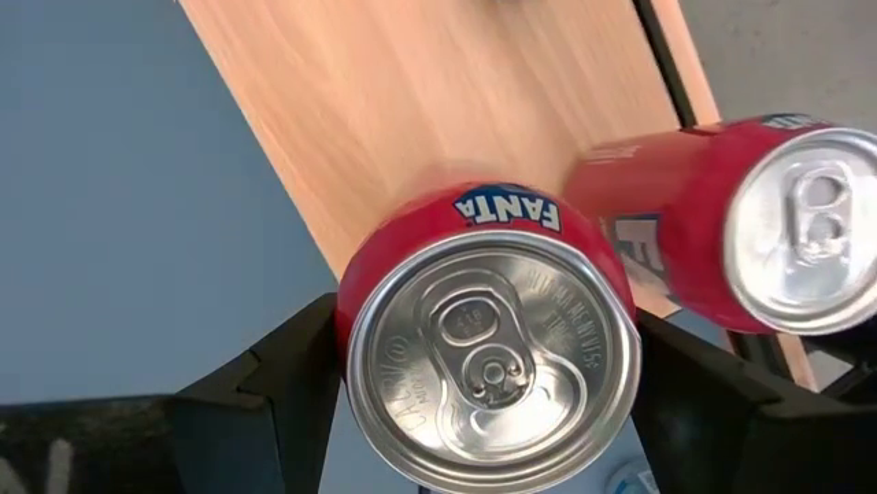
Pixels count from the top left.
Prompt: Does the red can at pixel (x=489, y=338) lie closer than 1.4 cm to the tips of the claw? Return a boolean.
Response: false

